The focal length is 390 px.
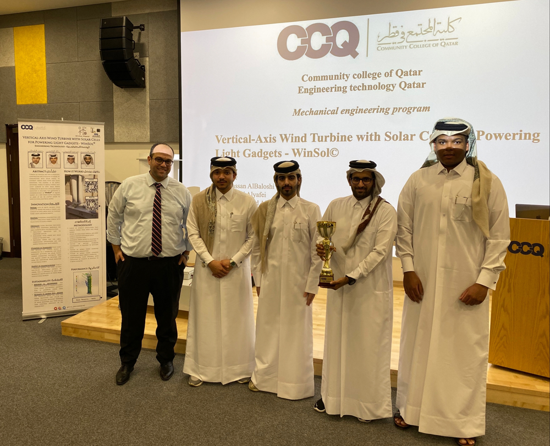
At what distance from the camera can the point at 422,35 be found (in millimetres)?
4379

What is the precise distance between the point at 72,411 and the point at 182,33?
4.74 meters

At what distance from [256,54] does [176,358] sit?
12.3 feet

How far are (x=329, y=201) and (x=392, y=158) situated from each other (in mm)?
901

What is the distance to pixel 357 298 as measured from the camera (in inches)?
94.2

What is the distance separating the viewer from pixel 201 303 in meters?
2.88

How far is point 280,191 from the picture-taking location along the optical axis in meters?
2.64

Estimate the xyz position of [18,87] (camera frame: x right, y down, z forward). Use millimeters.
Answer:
(-4492, -2374, 6863)

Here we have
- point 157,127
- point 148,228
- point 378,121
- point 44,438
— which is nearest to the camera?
point 44,438

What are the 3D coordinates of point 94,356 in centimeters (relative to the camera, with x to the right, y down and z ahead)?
(-154, 114, 335)

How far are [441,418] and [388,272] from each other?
0.87 m

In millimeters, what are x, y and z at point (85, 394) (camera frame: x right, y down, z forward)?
(-1329, 1200, 2744)

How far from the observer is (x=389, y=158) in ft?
15.0

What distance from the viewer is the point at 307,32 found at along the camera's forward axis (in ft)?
15.6

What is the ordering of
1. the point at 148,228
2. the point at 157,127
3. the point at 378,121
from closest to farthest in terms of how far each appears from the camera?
the point at 148,228
the point at 378,121
the point at 157,127

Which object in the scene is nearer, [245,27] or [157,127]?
[245,27]

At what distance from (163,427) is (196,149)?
12.8 feet

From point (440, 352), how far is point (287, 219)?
3.98ft

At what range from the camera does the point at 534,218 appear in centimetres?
284

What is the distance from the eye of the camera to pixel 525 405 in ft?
8.63

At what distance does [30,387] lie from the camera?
2.83 m

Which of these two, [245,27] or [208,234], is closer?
[208,234]

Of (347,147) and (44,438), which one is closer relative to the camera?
(44,438)
